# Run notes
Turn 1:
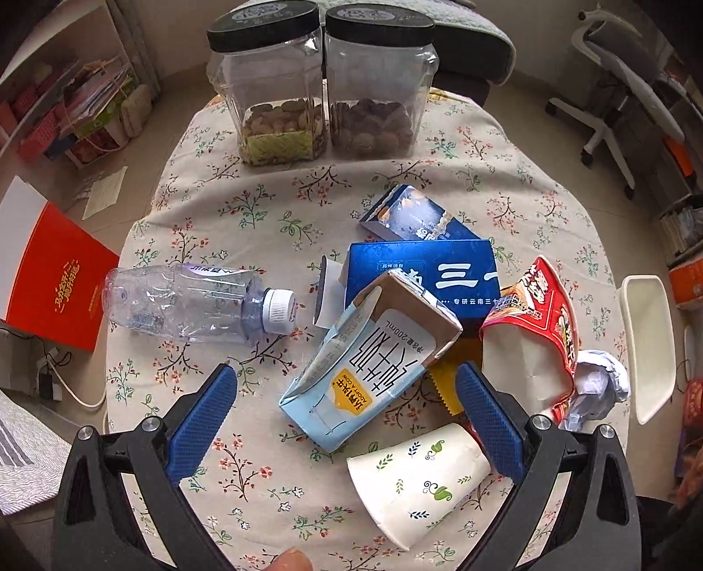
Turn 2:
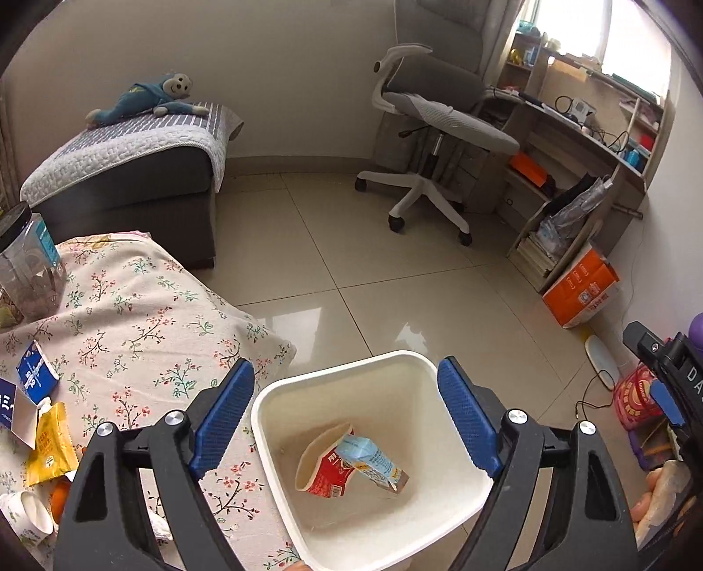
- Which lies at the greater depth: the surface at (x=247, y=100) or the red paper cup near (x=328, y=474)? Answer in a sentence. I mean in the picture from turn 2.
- Of the surface at (x=247, y=100) and the red paper cup near (x=328, y=474), the more distant from the viewpoint is the surface at (x=247, y=100).
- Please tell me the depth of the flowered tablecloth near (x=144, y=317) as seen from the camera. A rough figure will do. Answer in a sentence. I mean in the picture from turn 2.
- Along the camera's viewing axis, the flowered tablecloth near (x=144, y=317) is 270 millimeters out.
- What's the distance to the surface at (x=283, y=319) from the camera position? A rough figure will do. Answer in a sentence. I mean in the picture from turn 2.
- Measured from the camera, the surface at (x=283, y=319) is 635 millimeters away.
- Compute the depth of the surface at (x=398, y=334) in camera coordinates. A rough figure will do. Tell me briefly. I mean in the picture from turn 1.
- The surface at (x=398, y=334) sits 141 millimeters from the camera.
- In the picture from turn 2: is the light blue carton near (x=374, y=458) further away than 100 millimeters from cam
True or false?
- true
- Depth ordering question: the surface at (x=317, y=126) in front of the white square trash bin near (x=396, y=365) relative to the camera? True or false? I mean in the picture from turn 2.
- false
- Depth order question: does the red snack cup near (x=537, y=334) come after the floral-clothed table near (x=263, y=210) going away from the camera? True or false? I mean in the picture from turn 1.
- false
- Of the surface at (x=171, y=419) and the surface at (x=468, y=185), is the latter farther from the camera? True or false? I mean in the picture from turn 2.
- true
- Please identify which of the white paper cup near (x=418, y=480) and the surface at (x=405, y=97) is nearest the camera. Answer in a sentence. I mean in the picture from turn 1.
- Weighing the white paper cup near (x=418, y=480) against the surface at (x=405, y=97) for camera distance, the nearer is the white paper cup near (x=418, y=480).
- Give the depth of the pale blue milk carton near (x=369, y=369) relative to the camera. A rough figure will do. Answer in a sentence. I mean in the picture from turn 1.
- The pale blue milk carton near (x=369, y=369) is at a depth of 148 millimeters.
